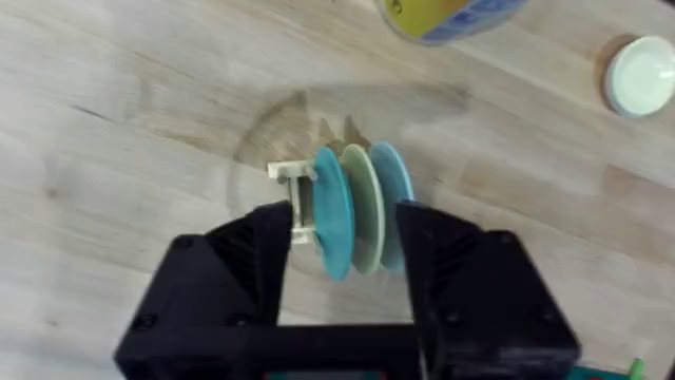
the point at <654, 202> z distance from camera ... 45 cm
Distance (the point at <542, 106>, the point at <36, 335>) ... 57 cm
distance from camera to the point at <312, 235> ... 39 cm
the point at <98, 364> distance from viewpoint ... 39 cm
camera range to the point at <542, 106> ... 42 cm
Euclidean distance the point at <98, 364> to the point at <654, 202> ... 64 cm
